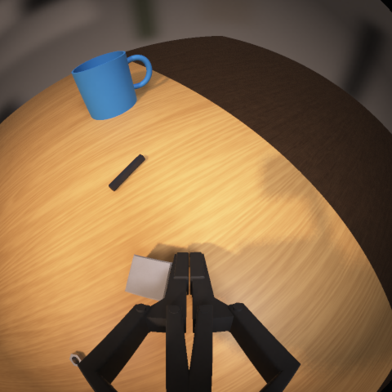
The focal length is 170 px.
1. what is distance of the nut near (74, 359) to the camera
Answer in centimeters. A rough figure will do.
8 cm
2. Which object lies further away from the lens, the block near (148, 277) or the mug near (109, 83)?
The mug
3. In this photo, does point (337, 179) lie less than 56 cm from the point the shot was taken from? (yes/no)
No
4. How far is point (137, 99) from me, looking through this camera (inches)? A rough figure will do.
10 in
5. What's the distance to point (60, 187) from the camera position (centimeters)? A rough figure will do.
17 cm
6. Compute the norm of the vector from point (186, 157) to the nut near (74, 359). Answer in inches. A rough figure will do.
9 in
